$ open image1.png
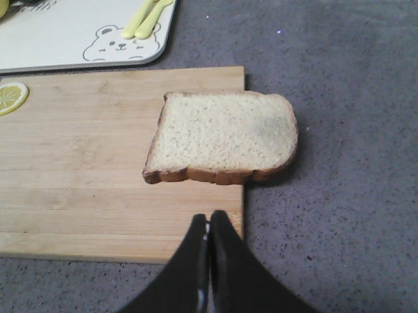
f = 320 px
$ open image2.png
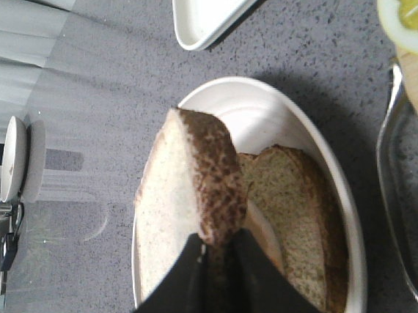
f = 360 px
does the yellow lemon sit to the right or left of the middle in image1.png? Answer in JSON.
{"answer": "left"}

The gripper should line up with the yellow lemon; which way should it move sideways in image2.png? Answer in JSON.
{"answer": "right"}

